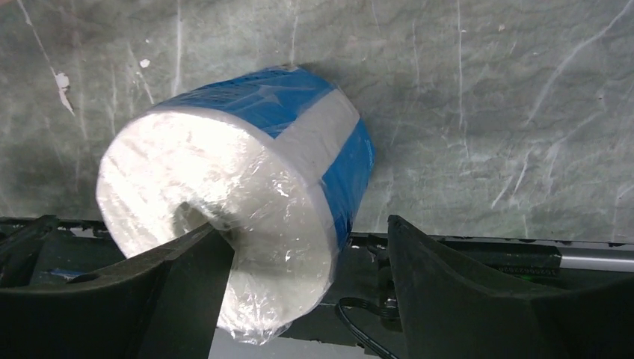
The lateral shift required before the jaws line up with the blue-wrapped roll is 0.022 m to the left.
